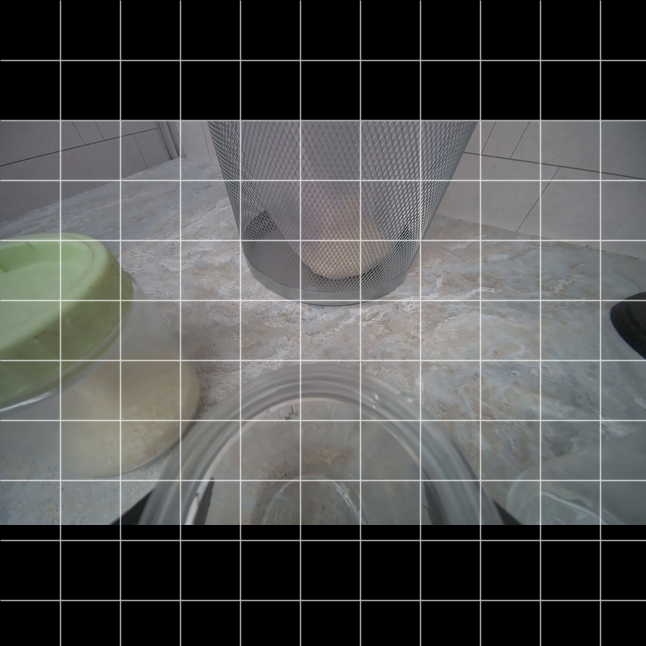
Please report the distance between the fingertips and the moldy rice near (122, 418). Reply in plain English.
Distance from the fingertips to the moldy rice near (122, 418): 96 millimeters.

